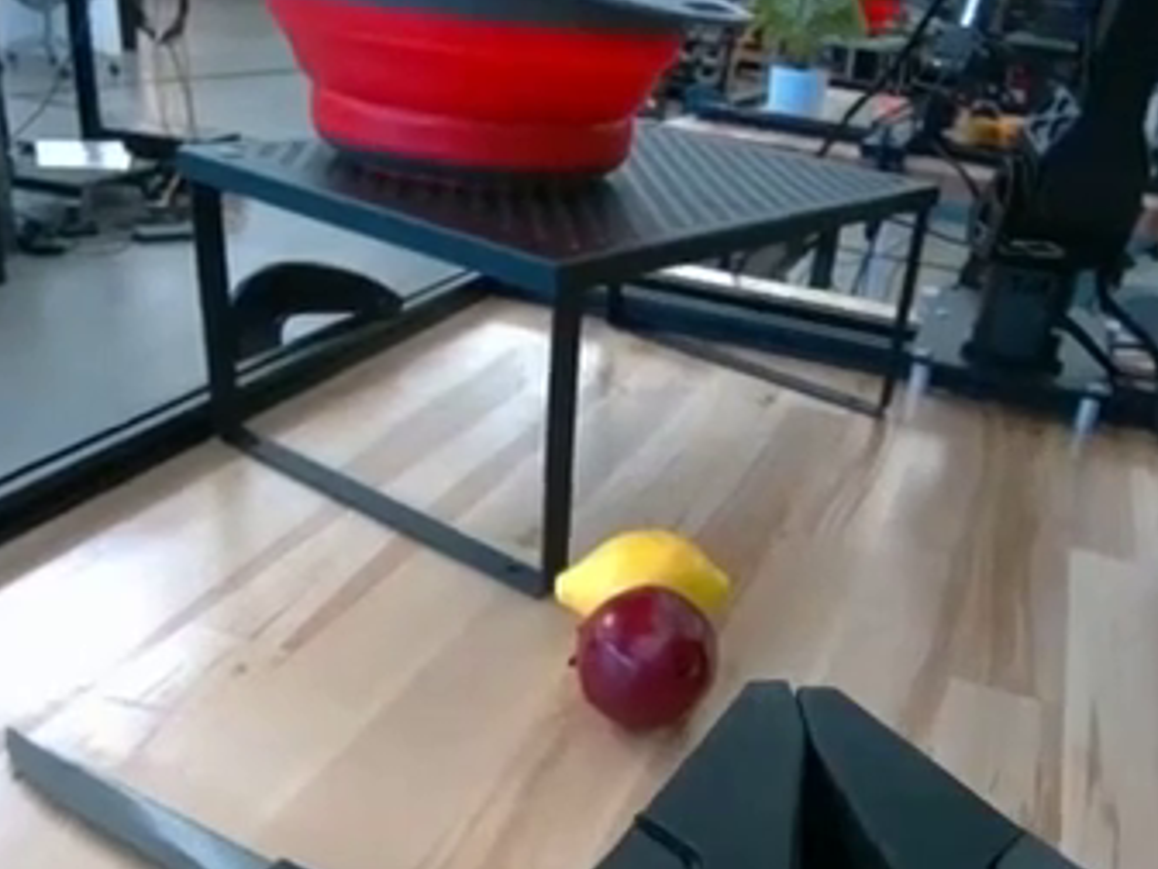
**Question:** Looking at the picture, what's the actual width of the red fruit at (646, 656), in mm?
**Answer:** 48 millimeters

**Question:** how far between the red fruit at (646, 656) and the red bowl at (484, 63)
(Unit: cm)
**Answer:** 23.6 centimeters

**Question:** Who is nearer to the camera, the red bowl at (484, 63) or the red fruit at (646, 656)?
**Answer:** the red fruit

